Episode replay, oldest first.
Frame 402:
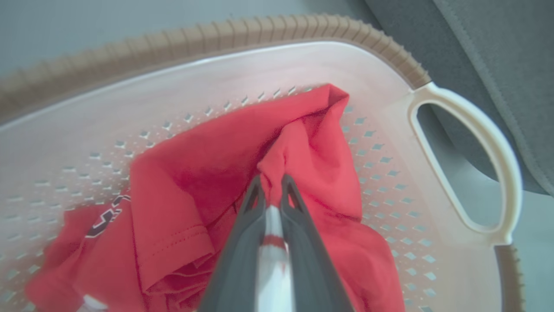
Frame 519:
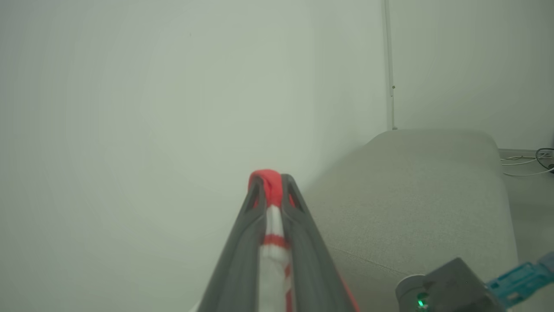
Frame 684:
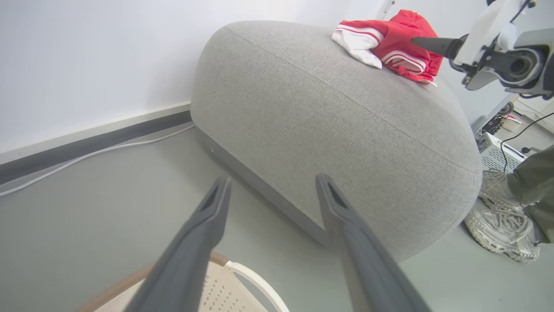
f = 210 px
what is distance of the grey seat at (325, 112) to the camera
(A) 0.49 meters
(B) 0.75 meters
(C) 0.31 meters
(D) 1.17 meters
C
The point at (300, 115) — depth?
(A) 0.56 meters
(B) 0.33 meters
B
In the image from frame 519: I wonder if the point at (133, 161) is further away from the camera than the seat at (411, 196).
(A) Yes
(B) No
B
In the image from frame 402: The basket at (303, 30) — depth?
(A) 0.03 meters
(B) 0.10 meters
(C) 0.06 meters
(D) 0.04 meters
B
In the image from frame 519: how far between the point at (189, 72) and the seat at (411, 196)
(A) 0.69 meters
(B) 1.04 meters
A
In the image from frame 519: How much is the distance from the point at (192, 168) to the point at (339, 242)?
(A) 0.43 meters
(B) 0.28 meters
A
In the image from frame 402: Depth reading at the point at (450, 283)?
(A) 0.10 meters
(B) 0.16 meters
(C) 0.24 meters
B
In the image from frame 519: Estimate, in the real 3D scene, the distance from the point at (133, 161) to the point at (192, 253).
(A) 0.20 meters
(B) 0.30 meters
B
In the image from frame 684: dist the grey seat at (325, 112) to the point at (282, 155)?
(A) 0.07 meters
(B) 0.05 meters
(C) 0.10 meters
C
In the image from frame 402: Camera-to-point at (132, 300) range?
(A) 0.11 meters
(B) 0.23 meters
A
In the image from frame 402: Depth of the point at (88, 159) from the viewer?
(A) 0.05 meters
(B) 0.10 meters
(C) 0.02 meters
B
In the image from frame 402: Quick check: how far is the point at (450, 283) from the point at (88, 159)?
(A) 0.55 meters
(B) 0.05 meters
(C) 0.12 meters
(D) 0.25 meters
D
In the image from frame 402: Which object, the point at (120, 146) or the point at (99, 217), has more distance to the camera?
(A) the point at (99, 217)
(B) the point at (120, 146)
A
